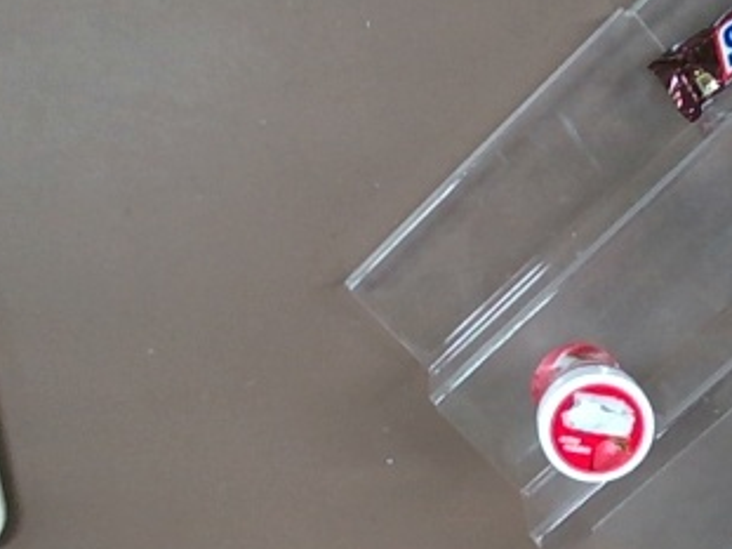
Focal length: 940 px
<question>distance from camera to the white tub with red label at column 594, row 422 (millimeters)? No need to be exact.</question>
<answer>approx. 394 millimetres</answer>
